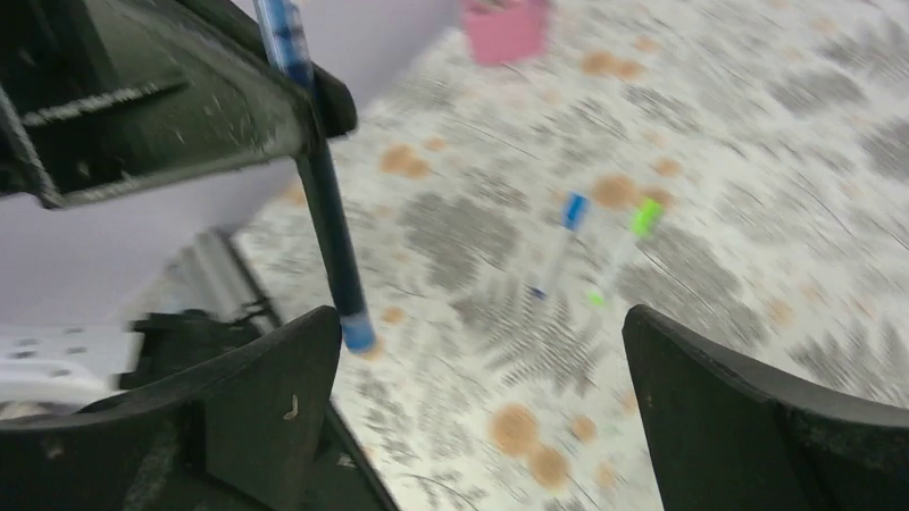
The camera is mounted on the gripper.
Using the usual image convention with the origin at the top-left corner, which has a smaller row index: the dark blue pen seen at <276, 11> or the green-capped pen seen at <648, 211>?
the dark blue pen
Is it accurate to tell a viewer of this photo that the dark blue pen seen at <276, 11> sits on the left side of the green-capped pen seen at <648, 211>?
yes
Should the camera swing left or right to bring the dark blue pen seen at <276, 11> toward the centre of the view?
left
